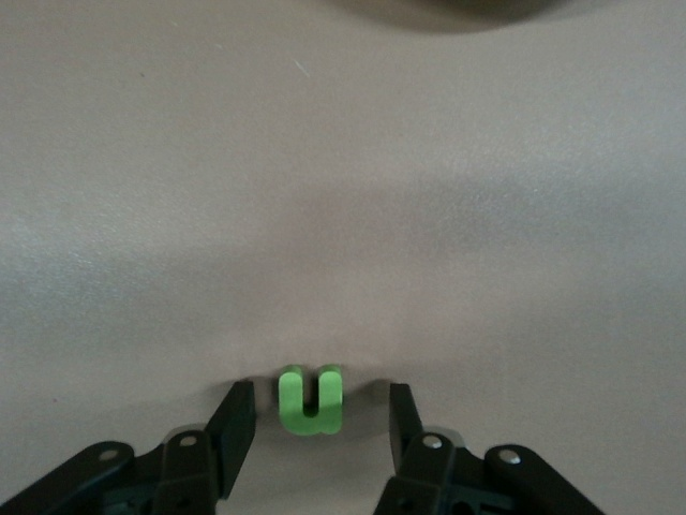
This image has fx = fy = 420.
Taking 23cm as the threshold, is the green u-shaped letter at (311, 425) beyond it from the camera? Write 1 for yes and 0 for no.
0
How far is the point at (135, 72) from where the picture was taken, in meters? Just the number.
0.145
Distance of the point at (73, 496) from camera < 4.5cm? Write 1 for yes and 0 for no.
0
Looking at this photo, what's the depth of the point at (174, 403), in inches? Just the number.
6.0
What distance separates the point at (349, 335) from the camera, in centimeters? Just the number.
15.6
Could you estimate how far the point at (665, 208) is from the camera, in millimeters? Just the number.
159
